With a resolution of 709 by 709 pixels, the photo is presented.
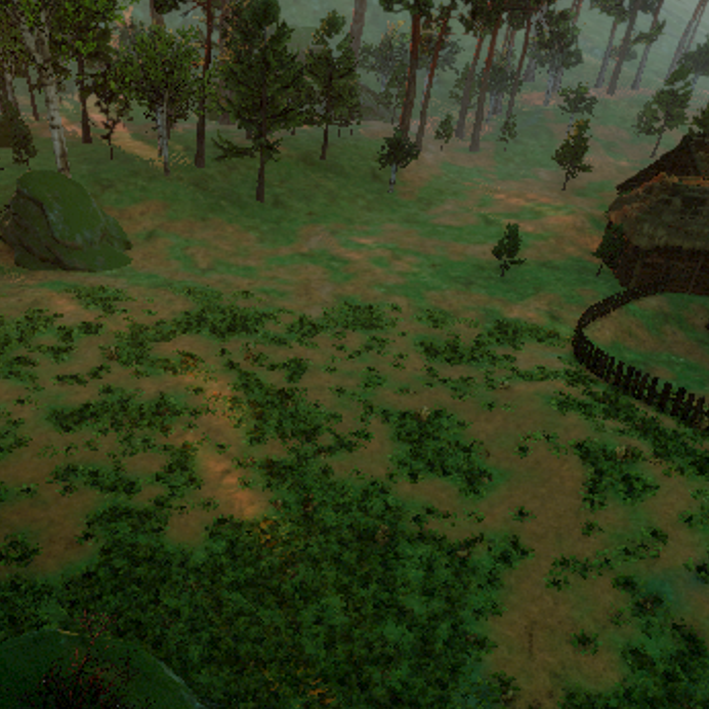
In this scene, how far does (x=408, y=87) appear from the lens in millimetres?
61705

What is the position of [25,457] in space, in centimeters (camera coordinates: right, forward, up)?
(-1220, 2265, -382)

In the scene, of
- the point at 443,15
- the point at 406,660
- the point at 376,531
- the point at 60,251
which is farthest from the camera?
the point at 443,15

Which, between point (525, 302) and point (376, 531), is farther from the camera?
point (525, 302)

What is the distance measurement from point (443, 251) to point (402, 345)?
15.8 meters

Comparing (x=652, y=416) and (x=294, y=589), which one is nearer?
(x=294, y=589)

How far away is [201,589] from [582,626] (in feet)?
36.5

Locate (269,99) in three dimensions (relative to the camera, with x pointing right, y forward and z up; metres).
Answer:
(-6.86, 51.74, 19.36)

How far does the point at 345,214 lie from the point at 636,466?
35.2 meters

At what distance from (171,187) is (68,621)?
131 ft

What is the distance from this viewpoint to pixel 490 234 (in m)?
53.1

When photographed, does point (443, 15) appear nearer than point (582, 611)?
No

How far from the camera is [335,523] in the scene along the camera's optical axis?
22039 mm

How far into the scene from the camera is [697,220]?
45.0 meters

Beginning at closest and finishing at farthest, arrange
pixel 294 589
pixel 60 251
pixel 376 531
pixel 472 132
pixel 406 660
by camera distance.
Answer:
1. pixel 406 660
2. pixel 294 589
3. pixel 376 531
4. pixel 60 251
5. pixel 472 132

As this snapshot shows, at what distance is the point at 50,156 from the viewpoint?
5313 cm

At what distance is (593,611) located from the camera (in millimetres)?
19795

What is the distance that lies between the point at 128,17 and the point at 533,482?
236ft

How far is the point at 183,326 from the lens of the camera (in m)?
33.8

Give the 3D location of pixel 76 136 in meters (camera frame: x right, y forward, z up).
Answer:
(-26.35, 60.78, 20.41)

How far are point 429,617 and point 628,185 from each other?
4699cm

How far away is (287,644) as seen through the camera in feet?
57.0

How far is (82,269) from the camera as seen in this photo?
39.9 m
